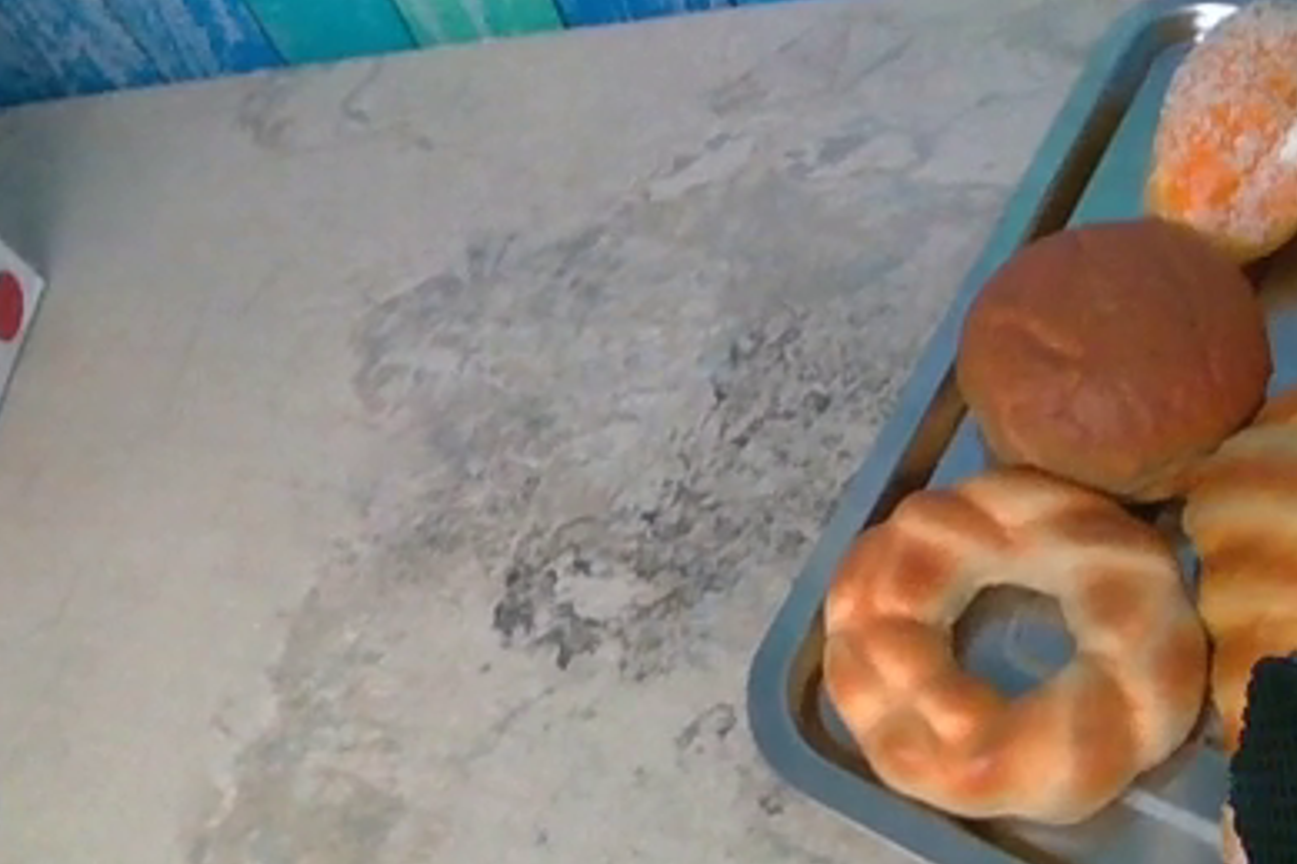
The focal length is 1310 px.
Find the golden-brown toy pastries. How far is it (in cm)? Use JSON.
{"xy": [1111, 358], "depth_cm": 38.4}
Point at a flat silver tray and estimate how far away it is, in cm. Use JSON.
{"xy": [788, 698], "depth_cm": 39.8}
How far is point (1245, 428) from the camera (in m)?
0.371
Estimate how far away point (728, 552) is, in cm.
45.0
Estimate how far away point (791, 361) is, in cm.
49.0
